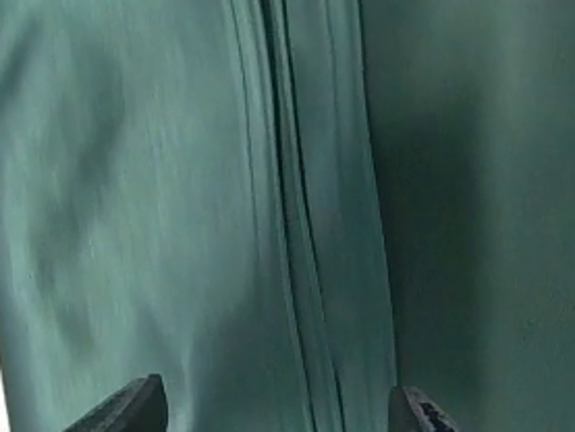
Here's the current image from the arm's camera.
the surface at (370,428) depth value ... 0.171 metres
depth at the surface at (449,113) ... 0.165 metres
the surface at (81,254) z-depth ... 0.178 metres
